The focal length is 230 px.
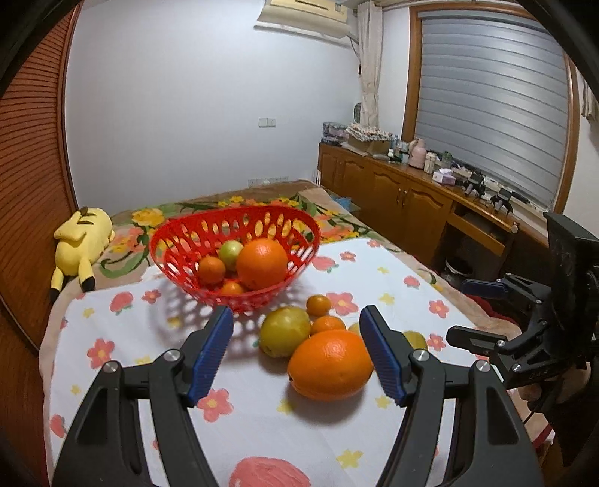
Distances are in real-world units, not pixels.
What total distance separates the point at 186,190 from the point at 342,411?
2.13 metres

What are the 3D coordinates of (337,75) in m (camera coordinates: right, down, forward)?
(0.417, -1.800, 1.858)

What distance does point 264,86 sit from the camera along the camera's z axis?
1679 mm

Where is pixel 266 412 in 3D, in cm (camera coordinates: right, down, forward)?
(-3.3, 17.4, 19.9)

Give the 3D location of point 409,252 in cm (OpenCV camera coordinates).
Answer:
(80.8, 2.4, 152.8)

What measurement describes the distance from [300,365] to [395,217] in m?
1.60

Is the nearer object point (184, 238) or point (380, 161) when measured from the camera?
point (184, 238)

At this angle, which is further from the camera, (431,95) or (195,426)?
(431,95)

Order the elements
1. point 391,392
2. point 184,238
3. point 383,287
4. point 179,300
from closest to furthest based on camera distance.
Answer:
1. point 391,392
2. point 179,300
3. point 184,238
4. point 383,287

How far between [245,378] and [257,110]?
2117 mm

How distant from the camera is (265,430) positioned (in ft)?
0.59

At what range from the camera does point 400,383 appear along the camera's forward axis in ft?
0.21

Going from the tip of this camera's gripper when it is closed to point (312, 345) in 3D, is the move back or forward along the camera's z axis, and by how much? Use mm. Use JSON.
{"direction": "forward", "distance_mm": 76}

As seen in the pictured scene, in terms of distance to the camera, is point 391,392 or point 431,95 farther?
point 431,95

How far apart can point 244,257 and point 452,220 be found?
1.32 m

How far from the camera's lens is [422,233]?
1.38 meters

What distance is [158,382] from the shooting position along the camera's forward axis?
58 millimetres

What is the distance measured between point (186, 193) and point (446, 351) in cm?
216.9

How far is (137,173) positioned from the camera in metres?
1.57

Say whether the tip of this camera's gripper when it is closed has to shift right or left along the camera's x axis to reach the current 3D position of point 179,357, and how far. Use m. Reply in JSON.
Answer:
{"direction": "left", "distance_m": 0.044}

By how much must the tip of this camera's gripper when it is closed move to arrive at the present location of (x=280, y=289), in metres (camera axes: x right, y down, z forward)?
(-0.019, 0.011, 0.127)

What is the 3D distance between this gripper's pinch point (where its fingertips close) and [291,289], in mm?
242

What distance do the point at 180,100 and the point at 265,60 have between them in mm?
819

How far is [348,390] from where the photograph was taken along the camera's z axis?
0.597 ft

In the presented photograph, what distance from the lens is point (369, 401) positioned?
0.702 feet

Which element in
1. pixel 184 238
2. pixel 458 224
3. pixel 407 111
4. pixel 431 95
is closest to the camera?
pixel 184 238

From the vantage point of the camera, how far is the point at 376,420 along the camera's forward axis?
19.3cm
